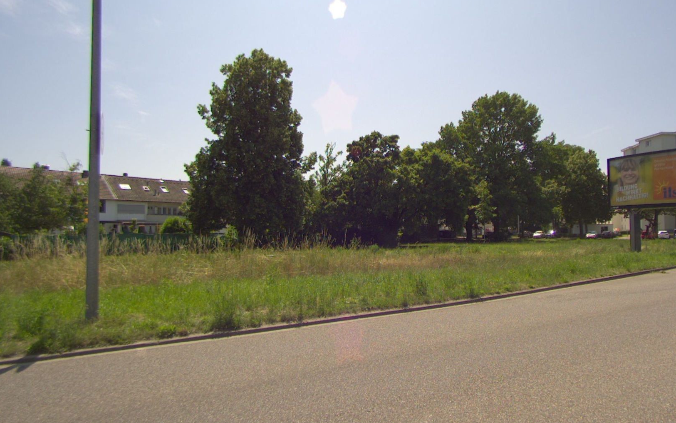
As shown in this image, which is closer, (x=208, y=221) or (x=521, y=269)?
(x=521, y=269)

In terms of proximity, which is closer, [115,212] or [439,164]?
[439,164]

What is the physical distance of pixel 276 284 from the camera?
8687 millimetres

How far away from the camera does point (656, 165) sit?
65.5 ft

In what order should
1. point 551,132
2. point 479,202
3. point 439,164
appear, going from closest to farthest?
point 439,164
point 479,202
point 551,132

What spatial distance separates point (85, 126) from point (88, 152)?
1.14ft

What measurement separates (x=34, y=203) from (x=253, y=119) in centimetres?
2473

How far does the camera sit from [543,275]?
1066cm

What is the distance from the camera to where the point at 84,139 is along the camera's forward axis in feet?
19.4

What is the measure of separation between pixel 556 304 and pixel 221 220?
28583 mm

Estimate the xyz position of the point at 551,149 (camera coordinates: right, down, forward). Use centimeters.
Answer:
(3042, -846, 5701)

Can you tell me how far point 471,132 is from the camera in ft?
186

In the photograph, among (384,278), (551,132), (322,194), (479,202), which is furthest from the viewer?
(551,132)

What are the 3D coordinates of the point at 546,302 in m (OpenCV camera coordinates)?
(3.99, 1.67, 7.64)

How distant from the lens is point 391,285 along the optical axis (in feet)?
29.0

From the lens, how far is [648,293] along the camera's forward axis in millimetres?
8594

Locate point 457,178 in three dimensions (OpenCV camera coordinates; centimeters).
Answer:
(1173, -310, 3950)

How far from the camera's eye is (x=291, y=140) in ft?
105

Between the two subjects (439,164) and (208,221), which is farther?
(439,164)

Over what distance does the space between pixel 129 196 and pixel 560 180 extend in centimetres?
6620

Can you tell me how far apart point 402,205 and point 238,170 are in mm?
21908

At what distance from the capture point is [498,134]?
182 ft

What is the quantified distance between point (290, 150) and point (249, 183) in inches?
187
